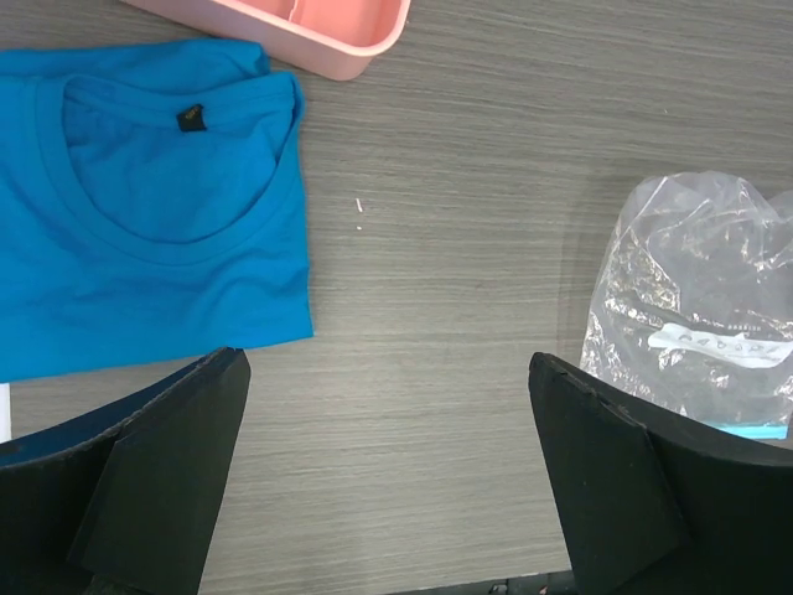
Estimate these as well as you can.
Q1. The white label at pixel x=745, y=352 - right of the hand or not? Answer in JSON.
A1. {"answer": true}

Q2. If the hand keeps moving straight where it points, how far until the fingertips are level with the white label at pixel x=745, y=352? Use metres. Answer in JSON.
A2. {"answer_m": 0.151}

